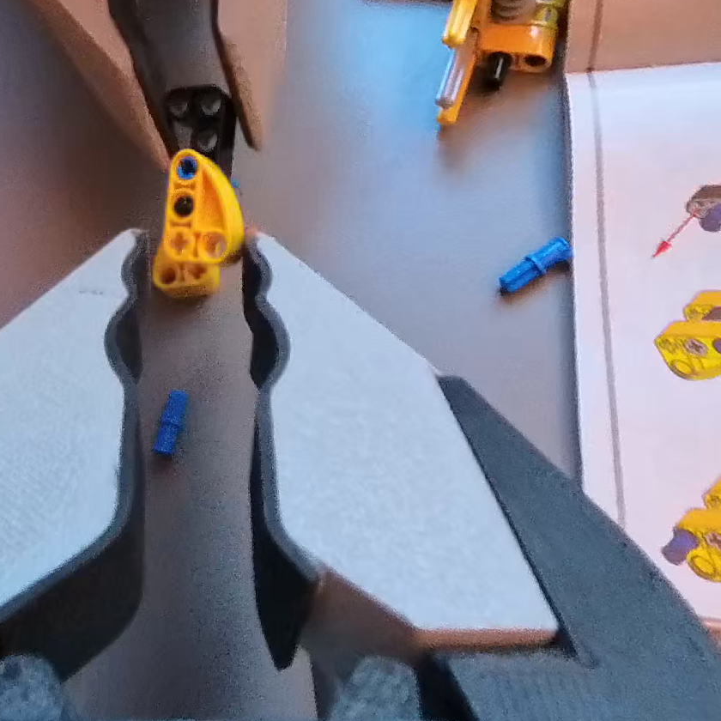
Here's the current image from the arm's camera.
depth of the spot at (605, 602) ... 7.6 centimeters
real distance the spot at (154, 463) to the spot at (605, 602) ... 11.3 centimeters
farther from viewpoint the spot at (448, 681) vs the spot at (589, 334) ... the spot at (589, 334)
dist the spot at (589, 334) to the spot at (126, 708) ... 12.7 centimeters
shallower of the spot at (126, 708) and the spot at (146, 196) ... the spot at (126, 708)
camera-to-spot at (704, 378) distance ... 15.7 centimeters
